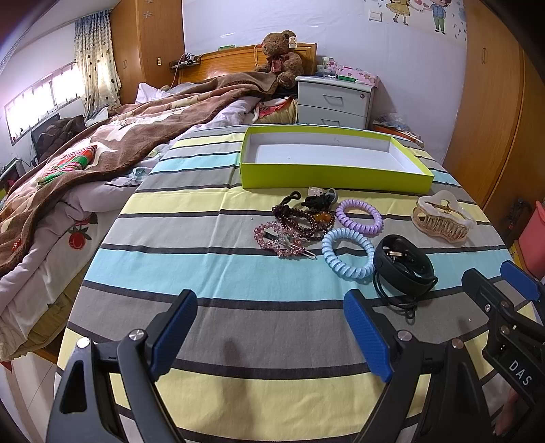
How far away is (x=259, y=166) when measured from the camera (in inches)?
8.89

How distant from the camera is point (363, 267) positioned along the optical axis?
0.16 metres

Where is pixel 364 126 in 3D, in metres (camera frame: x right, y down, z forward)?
(0.496, -0.563, 0.904)

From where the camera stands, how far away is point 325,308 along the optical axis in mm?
145

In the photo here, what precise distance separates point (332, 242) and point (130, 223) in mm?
232

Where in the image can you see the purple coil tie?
(359, 216)

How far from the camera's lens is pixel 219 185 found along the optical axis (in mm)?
260

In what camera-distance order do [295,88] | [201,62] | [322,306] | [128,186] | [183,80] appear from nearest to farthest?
[322,306]
[128,186]
[295,88]
[201,62]
[183,80]

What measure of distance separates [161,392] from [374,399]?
0.14 metres

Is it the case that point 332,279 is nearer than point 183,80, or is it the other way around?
point 332,279

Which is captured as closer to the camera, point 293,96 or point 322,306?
point 322,306

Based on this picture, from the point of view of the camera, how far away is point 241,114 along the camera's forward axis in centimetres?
75.7

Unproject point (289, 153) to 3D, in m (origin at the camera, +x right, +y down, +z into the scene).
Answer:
(0.032, -0.128, 0.315)

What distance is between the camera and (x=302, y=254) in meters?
0.18

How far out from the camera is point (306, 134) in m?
0.34

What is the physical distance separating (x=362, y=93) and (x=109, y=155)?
1.11 metres

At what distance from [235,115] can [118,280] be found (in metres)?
0.73

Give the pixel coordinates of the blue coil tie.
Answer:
[347,254]

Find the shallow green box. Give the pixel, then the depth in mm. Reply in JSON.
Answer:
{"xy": [327, 176], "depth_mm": 234}

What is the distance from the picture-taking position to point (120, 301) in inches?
5.73

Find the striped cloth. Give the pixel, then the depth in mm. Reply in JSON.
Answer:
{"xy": [211, 273], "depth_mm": 170}
